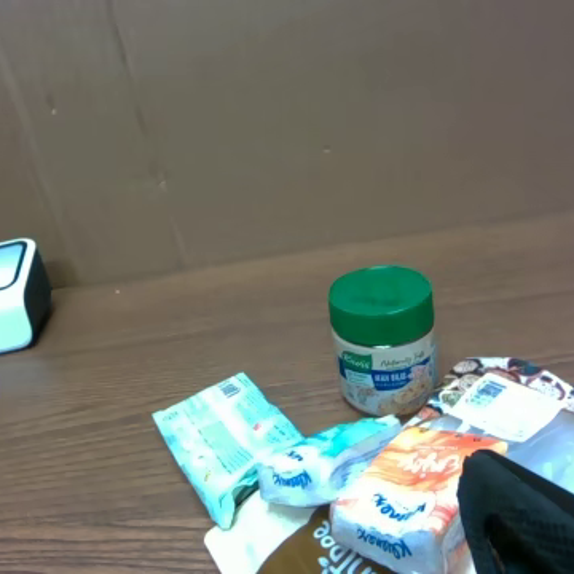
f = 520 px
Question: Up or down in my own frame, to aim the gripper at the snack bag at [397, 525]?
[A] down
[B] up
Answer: A

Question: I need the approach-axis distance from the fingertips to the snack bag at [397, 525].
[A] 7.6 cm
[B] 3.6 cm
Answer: A

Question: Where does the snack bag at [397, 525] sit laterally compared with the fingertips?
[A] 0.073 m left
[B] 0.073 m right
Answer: B

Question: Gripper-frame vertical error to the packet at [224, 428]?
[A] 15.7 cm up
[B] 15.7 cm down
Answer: B

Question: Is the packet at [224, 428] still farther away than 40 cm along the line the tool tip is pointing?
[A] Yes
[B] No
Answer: B

